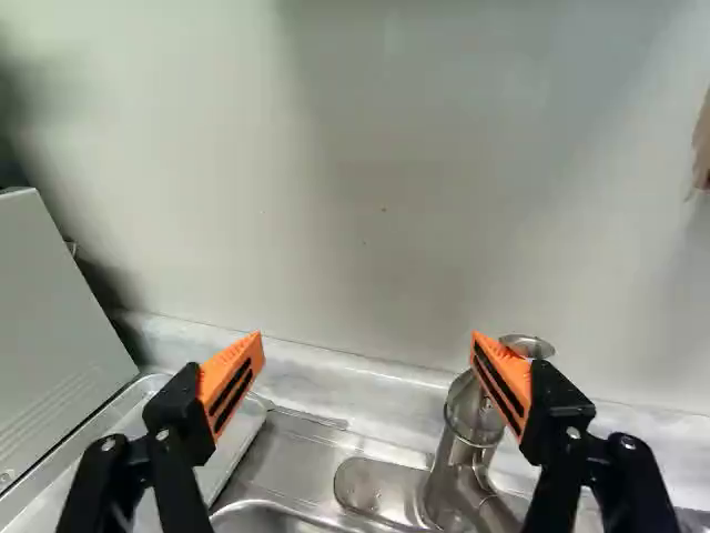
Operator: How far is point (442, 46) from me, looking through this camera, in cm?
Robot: 19.0 cm
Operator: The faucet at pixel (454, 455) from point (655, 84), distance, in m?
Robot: 0.310 m
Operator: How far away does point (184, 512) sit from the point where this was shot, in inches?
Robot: 3.1 in
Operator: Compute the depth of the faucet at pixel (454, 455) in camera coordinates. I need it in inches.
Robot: 8.7 in
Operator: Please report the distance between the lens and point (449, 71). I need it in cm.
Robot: 19.6 cm
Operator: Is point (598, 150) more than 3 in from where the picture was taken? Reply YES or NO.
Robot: YES
